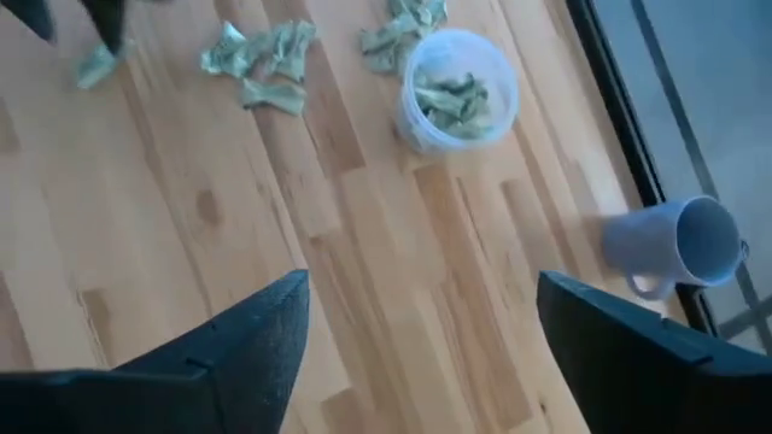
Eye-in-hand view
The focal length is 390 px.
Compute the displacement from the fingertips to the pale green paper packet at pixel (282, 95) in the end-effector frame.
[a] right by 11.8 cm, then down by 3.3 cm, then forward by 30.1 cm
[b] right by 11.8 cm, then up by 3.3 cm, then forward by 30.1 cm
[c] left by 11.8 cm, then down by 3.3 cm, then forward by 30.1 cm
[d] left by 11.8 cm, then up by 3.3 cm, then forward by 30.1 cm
[d]
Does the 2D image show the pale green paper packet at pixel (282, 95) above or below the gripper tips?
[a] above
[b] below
[a]
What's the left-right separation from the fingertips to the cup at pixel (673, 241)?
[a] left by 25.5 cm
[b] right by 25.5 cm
[b]
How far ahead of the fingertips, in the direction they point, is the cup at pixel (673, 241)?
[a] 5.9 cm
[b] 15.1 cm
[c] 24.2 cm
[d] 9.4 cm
[c]
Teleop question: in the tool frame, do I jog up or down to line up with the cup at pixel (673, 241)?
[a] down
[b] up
[a]
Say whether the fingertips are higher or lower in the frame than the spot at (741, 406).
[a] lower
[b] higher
[b]
